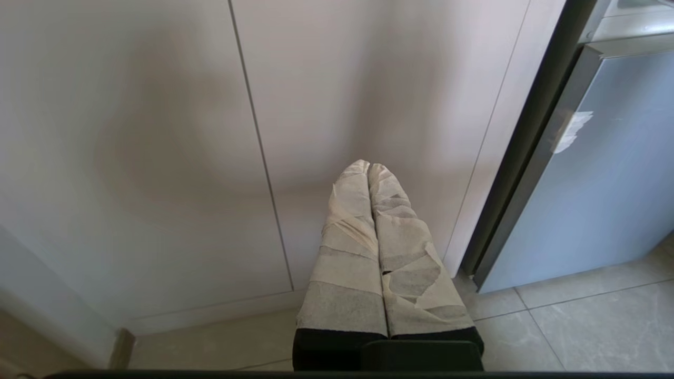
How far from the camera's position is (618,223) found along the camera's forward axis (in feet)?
3.002

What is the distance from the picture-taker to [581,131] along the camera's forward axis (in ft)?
2.084

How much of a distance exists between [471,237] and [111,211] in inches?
33.67

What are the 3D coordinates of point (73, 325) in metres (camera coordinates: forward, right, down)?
(0.720, -0.534, 0.280)

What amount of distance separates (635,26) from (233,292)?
3.236ft

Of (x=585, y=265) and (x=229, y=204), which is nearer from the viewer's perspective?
(x=229, y=204)

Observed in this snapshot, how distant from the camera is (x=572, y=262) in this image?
1027mm

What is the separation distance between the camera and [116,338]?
871mm

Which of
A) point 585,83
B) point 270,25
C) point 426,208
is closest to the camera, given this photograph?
point 270,25

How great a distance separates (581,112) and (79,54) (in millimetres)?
769

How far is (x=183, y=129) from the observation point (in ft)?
1.783

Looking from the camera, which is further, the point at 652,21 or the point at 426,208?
the point at 426,208

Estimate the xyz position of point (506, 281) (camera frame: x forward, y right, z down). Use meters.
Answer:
(1.023, 0.516, 0.272)

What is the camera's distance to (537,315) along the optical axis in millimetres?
1031

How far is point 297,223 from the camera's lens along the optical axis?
761 mm

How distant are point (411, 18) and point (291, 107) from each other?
8.72 inches

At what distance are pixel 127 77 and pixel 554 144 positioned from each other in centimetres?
72.4

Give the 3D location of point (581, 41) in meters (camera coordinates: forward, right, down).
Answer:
(0.573, 0.413, -0.246)

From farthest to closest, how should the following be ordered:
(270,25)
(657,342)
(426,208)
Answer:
(657,342)
(426,208)
(270,25)

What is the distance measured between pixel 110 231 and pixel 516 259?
96.5 cm

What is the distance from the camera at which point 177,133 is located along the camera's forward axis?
54.5 cm

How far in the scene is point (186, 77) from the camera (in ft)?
1.606

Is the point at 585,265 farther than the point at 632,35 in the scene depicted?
Yes
